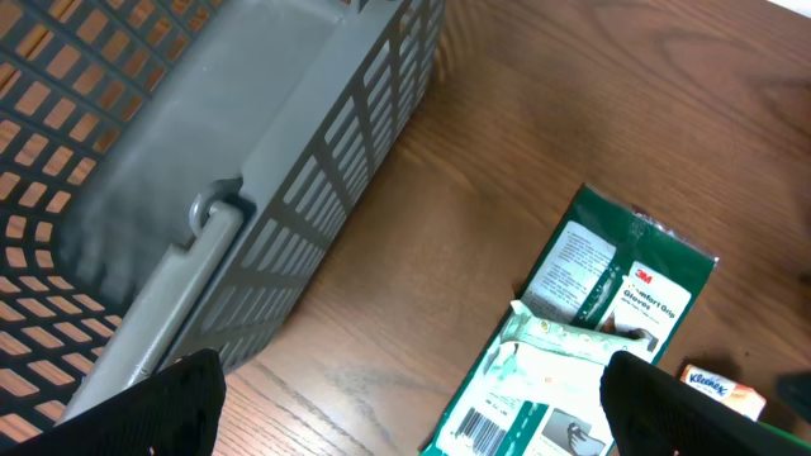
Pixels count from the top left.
**If this photo were printed on thin paper and viewed from the printed side, on which side would the green-and-white pack seen at column 621, row 274 be: right or left?**
right

**Laying a cloth over one half of the frame, left or right, which half leaves the green-and-white pack seen at column 621, row 274 covered?**
right

